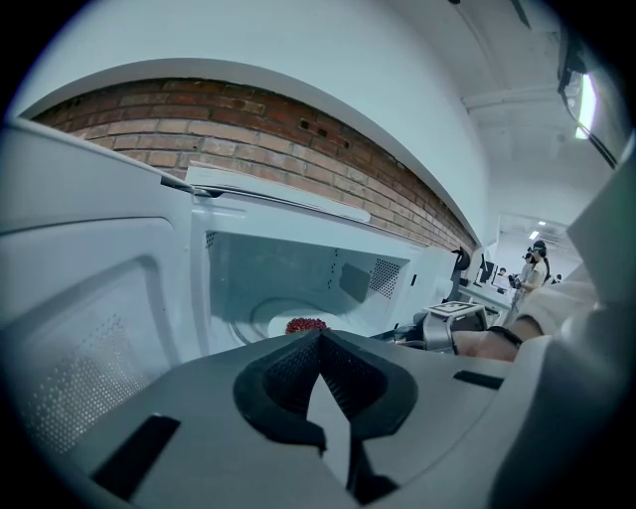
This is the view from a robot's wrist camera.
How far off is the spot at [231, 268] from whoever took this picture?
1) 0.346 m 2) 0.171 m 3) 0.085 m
1
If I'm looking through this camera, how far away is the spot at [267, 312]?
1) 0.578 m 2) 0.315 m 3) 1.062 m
2
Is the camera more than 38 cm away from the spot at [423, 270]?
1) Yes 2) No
2
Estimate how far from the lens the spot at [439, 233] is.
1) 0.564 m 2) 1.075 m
2
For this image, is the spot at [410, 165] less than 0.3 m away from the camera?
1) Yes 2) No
2
